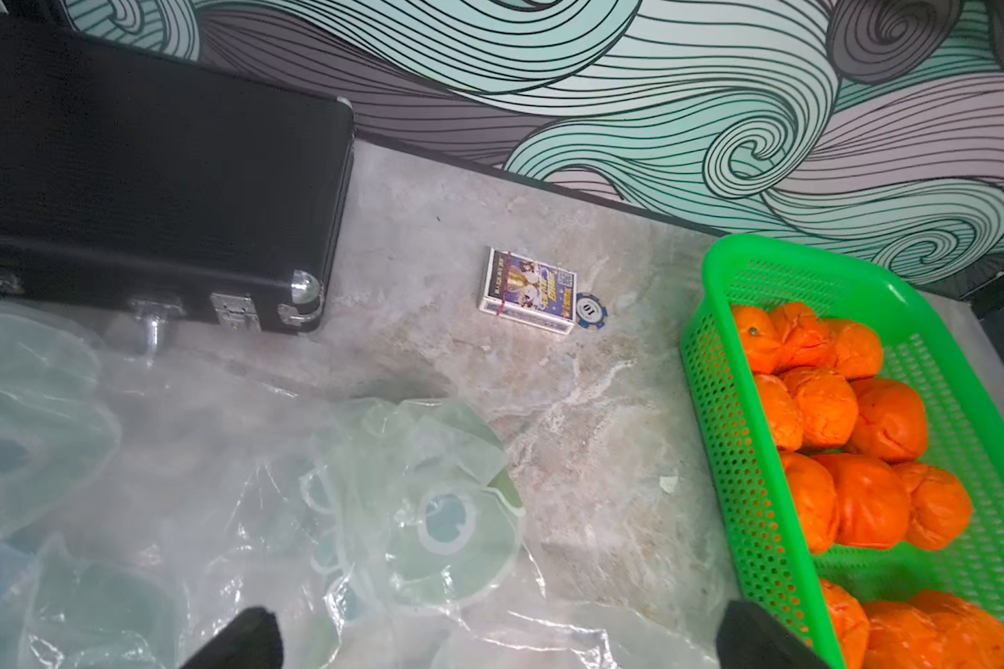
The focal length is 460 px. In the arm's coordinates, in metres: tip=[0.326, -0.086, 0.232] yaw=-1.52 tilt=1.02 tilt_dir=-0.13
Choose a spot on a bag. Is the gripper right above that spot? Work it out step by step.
Bag: at (418, 531)
Spot straight below the gripper: (400, 636)
Gap right in the image ~ 0.006 m
Gap up in the image ~ 0.058 m
Image right, in the arm's axes = (cos(yaw), sin(yaw)) = (cos(-1.52), sin(-1.52)) = (0.051, -0.999)
Image up, in the arm's axes = (-sin(yaw), cos(yaw)) = (0.999, 0.051)
Move = gap right * image right + gap up * image up = 0.006 * (0.051, -0.999) + 0.058 * (0.999, 0.051) = (0.058, -0.003) m
New position = tip + move = (0.326, -0.086) + (0.058, -0.003) = (0.384, -0.089) m
Length of the move = sqrt(0.058**2 + (-0.003)**2) = 0.058 m
Lined up (within 0.02 m)? 0.058 >= 0.02, so no
